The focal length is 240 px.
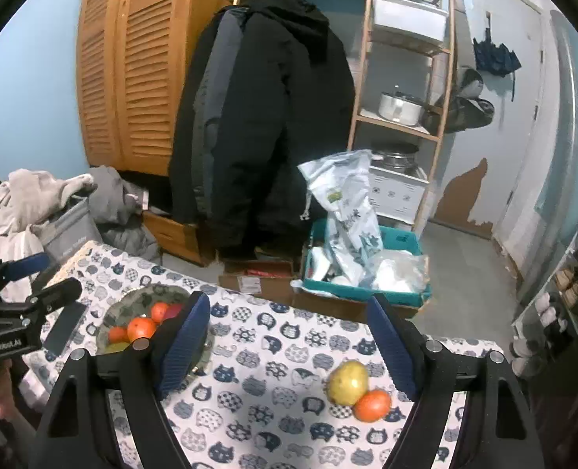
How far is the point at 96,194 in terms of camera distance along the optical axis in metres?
0.701

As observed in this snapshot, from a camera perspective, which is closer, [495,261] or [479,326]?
[479,326]

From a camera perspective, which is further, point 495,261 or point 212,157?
point 495,261

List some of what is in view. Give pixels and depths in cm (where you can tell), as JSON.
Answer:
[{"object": "small orange", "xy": [372, 405], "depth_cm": 29.1}, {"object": "shoe rack", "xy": [573, 286]}, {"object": "tablecloth", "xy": [259, 391], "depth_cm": 33.7}, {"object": "yellow-green pear", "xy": [348, 382], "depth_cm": 31.5}, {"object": "plate", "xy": [141, 293], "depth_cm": 46.3}]

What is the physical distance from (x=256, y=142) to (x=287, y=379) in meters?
0.518

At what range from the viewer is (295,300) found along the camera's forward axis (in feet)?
2.115

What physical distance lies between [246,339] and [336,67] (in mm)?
864

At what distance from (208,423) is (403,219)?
794mm

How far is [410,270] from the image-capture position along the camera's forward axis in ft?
1.914

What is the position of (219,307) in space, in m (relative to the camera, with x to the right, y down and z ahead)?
(-0.142, 0.151, 0.470)

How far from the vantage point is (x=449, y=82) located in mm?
518

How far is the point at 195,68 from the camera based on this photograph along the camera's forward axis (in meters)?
0.542

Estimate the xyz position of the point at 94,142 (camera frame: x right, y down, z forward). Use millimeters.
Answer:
(-948, -448, 833)

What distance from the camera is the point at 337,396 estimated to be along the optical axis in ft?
1.022

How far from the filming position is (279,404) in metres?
0.326

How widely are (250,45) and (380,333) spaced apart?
0.650 meters

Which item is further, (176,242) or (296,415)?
(176,242)

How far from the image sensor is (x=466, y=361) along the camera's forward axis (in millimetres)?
63
